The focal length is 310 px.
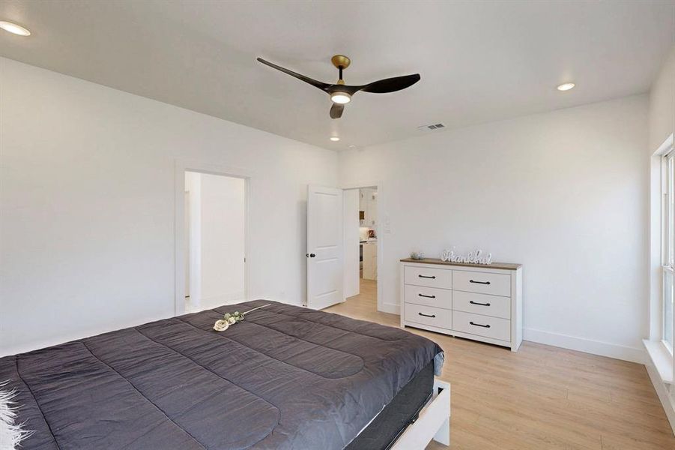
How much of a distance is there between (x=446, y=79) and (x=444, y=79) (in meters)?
0.02

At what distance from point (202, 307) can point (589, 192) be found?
541 centimetres

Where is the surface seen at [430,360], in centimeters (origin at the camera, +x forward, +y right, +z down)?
(192, 57, 83)

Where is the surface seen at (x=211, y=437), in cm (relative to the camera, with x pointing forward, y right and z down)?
(101, -41, 69)

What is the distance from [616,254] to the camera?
3275 mm

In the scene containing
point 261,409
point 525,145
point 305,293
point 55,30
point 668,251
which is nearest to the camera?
point 261,409

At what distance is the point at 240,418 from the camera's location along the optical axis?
3.65ft

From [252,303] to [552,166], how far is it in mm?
3618

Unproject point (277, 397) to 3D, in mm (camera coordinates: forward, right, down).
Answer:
(1248, -239, 689)

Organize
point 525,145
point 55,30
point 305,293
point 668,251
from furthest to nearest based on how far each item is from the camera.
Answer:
point 305,293
point 525,145
point 668,251
point 55,30

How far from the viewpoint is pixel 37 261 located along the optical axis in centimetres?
262

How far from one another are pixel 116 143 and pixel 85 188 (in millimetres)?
524

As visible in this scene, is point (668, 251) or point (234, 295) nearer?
point (668, 251)

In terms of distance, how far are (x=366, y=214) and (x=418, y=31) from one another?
293 inches

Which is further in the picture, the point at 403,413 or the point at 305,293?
the point at 305,293

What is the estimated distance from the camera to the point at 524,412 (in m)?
2.31

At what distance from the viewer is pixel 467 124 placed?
161 inches

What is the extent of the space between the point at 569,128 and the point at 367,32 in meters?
2.78

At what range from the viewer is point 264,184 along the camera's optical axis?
447cm

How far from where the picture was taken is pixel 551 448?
1936 millimetres

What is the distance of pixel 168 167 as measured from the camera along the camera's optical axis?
344cm

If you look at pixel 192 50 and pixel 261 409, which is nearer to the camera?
pixel 261 409

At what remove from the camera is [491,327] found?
3615 mm
